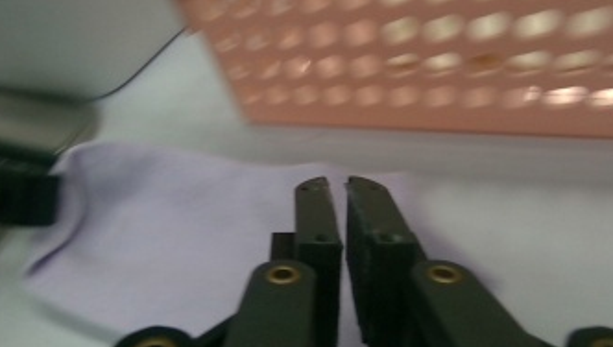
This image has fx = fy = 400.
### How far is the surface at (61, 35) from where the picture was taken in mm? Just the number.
235

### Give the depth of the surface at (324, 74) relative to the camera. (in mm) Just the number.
177

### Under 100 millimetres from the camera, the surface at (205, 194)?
no

